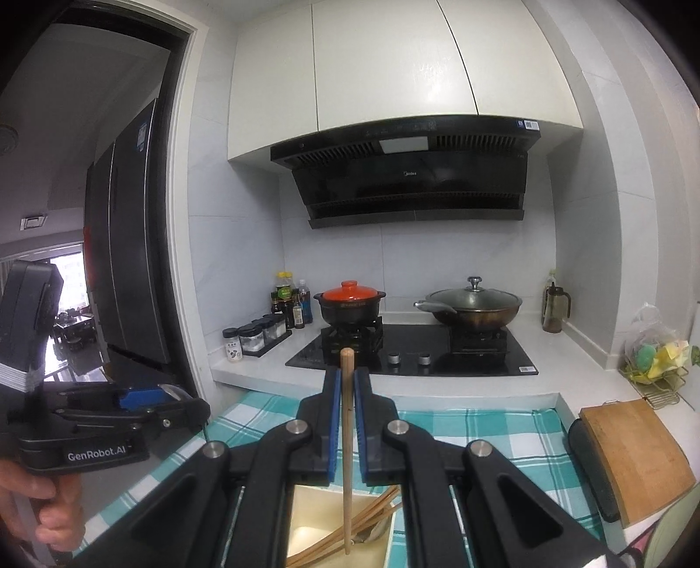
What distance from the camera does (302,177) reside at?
92.4 centimetres

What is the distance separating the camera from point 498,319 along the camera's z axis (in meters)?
0.667

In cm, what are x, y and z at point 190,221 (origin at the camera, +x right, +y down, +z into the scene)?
(-47.6, -24.9, 70.1)

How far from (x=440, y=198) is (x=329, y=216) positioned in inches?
17.48

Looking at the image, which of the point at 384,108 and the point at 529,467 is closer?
the point at 529,467

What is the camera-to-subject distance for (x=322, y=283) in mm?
1220

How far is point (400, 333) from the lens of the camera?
0.983 meters

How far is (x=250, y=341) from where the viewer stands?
86.4 cm

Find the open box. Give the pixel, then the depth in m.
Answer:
[306, 524], 0.289 m

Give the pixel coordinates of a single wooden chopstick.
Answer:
[347, 437]

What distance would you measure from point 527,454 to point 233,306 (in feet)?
3.190

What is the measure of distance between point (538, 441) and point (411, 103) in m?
0.913

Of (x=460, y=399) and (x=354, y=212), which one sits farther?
(x=354, y=212)

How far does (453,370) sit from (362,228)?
70.0cm

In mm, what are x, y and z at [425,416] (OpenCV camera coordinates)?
(185, 265, 567)

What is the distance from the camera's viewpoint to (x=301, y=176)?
92.2 centimetres

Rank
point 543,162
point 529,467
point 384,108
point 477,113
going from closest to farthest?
point 529,467 → point 477,113 → point 384,108 → point 543,162

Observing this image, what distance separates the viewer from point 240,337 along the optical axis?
0.851m

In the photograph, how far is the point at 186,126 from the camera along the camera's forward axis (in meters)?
0.600
